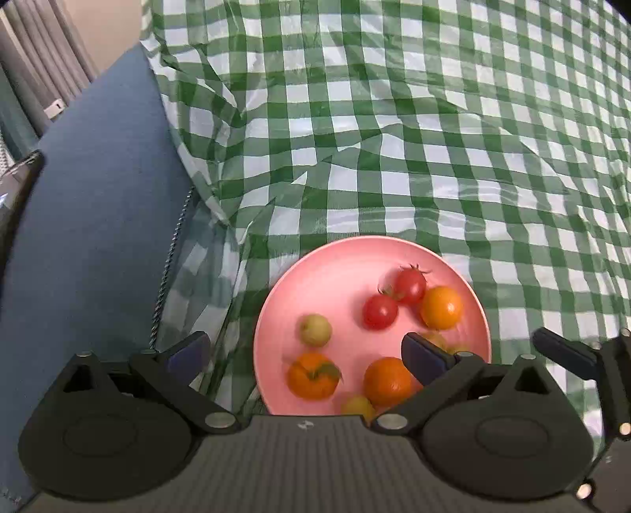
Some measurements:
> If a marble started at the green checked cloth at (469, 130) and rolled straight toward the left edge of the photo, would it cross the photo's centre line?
yes
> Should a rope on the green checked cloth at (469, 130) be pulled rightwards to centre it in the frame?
no
